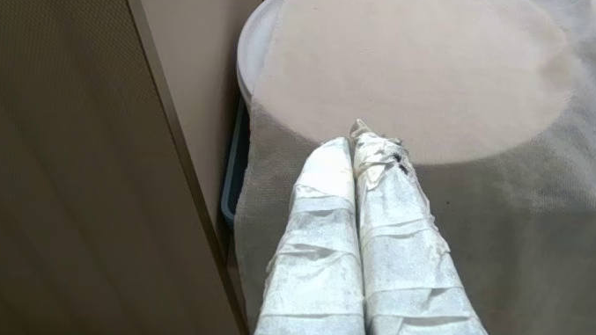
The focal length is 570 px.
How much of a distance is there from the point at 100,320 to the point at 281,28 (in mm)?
322

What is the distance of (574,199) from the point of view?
1.097ft

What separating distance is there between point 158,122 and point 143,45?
0.06 m

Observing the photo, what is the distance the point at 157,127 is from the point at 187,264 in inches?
5.88

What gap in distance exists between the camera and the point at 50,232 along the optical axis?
0.44 metres

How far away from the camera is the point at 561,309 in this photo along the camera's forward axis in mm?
386

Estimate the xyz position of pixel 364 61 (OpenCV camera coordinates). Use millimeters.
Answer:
(47, -75, 403)

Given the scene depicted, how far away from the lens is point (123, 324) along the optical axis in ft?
1.78

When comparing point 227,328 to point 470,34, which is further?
point 227,328

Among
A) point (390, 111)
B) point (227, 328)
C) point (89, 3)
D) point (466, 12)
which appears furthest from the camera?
point (227, 328)

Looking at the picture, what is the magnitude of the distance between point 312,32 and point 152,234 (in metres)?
0.20

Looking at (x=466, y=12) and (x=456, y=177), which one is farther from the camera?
(x=466, y=12)

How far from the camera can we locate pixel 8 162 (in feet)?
1.28

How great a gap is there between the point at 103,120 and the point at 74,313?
0.833 feet

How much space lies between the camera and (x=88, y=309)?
52.4 centimetres

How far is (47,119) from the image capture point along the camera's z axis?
1.177ft

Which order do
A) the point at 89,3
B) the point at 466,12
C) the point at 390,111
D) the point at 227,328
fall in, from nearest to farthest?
the point at 89,3
the point at 390,111
the point at 466,12
the point at 227,328

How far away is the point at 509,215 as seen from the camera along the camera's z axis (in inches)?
13.21

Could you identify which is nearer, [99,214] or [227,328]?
[99,214]

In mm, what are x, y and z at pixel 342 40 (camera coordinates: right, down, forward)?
(33, -94, 422)

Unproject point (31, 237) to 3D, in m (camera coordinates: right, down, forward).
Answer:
(-0.211, 0.056, 0.449)

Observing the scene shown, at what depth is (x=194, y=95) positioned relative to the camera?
1.313 ft

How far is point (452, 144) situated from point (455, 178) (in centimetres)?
2.2
